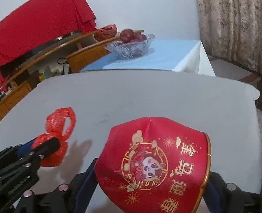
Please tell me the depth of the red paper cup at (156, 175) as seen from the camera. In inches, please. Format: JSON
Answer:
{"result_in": 3.2}
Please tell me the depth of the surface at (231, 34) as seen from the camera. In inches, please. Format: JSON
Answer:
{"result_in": 54.9}
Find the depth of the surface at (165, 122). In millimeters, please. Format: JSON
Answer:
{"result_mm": 108}
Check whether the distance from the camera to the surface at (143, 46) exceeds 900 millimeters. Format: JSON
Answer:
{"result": false}
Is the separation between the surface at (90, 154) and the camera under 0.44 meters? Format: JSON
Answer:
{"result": true}
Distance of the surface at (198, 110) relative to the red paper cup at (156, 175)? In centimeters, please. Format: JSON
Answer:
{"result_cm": 21.8}
